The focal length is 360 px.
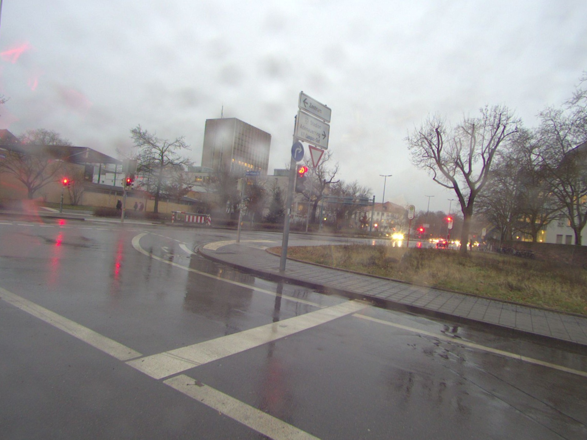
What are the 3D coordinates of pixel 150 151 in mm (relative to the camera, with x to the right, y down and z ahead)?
(-20782, -9614, 53147)

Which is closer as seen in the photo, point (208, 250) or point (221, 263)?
point (221, 263)

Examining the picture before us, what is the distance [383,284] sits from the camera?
409 inches

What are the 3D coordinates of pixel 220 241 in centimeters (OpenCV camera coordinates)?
(-358, 104, 1784)

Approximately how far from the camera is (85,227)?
55.1 feet

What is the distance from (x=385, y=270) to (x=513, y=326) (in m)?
5.44

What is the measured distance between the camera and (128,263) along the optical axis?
9.70 m

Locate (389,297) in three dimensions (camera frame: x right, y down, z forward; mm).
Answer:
(2310, 1805, 8677)

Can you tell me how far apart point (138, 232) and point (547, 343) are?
54.8 feet

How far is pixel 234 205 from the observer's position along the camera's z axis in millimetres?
70441

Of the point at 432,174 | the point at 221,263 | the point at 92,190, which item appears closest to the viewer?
the point at 221,263

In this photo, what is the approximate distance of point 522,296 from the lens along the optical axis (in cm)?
1020

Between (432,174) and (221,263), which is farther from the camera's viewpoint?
(432,174)

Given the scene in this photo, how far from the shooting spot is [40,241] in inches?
452

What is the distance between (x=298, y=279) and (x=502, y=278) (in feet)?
27.0

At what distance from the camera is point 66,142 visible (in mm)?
41881

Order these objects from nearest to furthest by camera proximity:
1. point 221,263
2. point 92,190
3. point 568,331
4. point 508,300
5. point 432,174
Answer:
point 568,331 < point 508,300 < point 221,263 < point 432,174 < point 92,190

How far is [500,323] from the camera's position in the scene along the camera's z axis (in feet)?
24.1

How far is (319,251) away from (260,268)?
4.84 metres

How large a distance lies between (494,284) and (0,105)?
1576 centimetres

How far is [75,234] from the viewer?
1432cm

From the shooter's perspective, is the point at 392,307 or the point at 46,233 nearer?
the point at 392,307

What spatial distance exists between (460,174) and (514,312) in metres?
18.9
